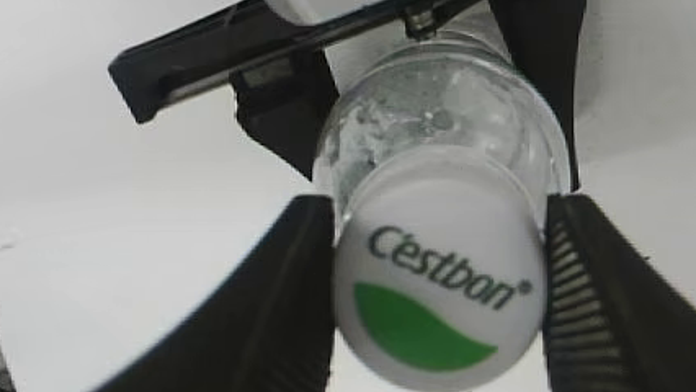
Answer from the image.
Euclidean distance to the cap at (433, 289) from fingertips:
1.5 cm.
